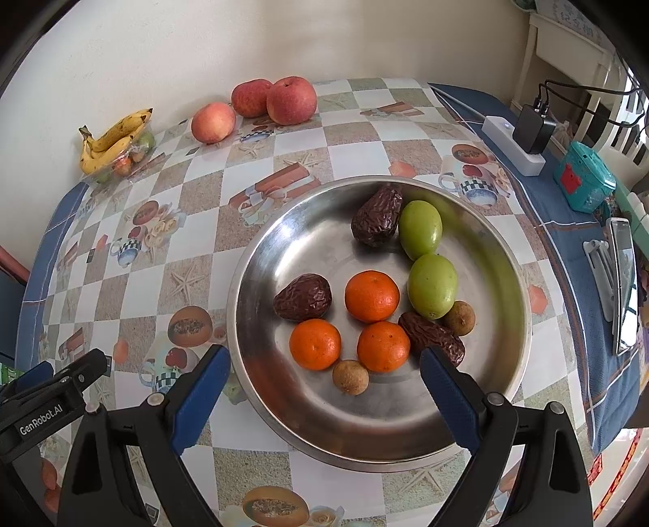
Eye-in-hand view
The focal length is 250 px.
**Question:** How far is the spot at (333, 398) from me, looking through this camera? [centimeters]
**Answer:** around 16.9 cm

**Question:** Please compute the straight-line distance between the spot at (446, 121) and the spot at (289, 374). [centimeters]
**Answer:** around 40.8 cm

**Question:** Which is nearest the camera out of the spot at (195, 149) and the spot at (289, 374)?
**Answer:** the spot at (289, 374)

**Question:** Looking at this photo, what's the depth of the spot at (378, 325)? [centimeters]
**Answer:** around 16.4 cm

**Question:** Which is the closer of the two, the spot at (494, 370) or the spot at (446, 121)?
**Answer:** the spot at (494, 370)

**Question:** If I'm looking through this camera, how far away is the spot at (362, 419)? [centimeters]
**Answer:** around 15.8 cm

**Question:** What distance separates the spot at (333, 398) from the spot at (494, 370)? [centimeters]
**Answer:** around 12.7 cm

